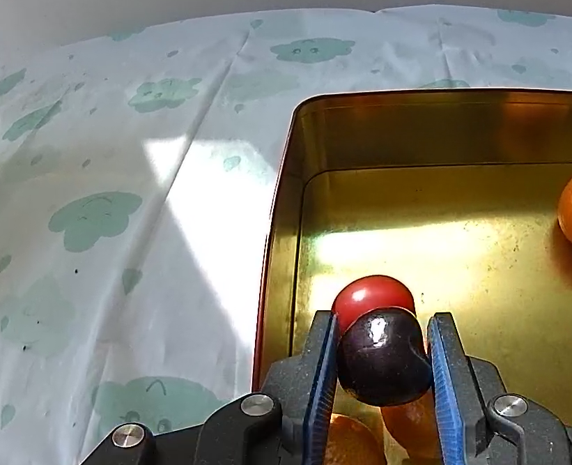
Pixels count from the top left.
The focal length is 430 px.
distance point (x=179, y=117) and point (x=237, y=318)
Answer in inches.
=> My estimate is 6.6 inches.
Let me check the distance from point (x=564, y=302) to point (x=149, y=224). Answer in inches.
=> I get 8.3 inches.
Which is the far one, point (x=149, y=224) or point (x=63, y=336)?
=> Point (x=149, y=224) is the more distant one.
Let me know the depth of point (x=499, y=249). Answer in inches.
=> It's roughly 7.0 inches from the lens.
How far from the camera would you say point (x=564, y=302) is? Answer in inches.
=> Somewhere near 6.1 inches.
Determine whether point (x=237, y=318) is positioned farther from the camera than point (x=179, y=117).
=> No
Compute the depth of point (x=115, y=245) in camera coordinates. Answer in inches.
=> Roughly 8.8 inches from the viewpoint.
